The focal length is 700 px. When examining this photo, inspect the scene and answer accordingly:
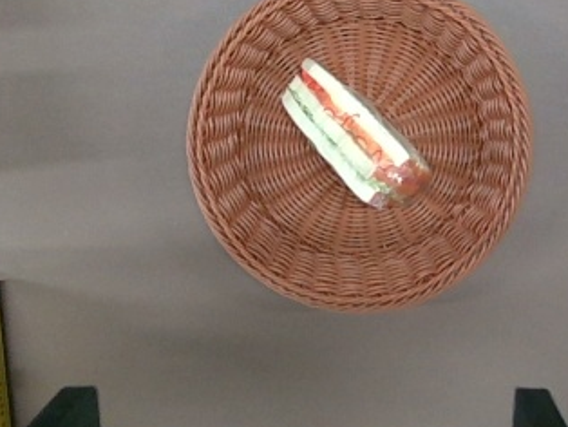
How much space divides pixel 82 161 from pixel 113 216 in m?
0.055

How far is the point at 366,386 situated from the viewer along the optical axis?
0.663 metres

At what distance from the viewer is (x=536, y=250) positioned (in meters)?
0.623

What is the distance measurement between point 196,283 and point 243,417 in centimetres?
13.7

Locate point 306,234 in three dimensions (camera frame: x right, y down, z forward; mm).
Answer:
(21, 18, 622)

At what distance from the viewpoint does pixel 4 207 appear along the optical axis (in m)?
0.662

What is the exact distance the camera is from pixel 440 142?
597 millimetres

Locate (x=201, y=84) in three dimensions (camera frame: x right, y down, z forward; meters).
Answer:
(-0.064, -0.103, 0.563)

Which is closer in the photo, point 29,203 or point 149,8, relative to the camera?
point 149,8

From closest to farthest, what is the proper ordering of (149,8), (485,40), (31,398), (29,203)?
(485,40) < (149,8) < (29,203) < (31,398)

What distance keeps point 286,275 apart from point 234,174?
0.096 m

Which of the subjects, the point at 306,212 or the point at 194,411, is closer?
the point at 306,212

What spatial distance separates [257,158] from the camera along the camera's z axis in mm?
611

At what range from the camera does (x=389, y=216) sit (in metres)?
0.617

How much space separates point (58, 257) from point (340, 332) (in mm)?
266

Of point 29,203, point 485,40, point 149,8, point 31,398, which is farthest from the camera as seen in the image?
point 31,398

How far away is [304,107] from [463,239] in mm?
173

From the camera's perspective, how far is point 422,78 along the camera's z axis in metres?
0.588

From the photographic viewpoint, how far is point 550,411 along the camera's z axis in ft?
0.421

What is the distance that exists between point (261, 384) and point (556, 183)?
1.081 ft

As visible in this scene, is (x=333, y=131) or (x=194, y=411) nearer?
(x=333, y=131)

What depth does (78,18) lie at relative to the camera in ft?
2.027

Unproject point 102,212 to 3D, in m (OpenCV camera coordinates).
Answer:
(-0.161, -0.002, 0.655)
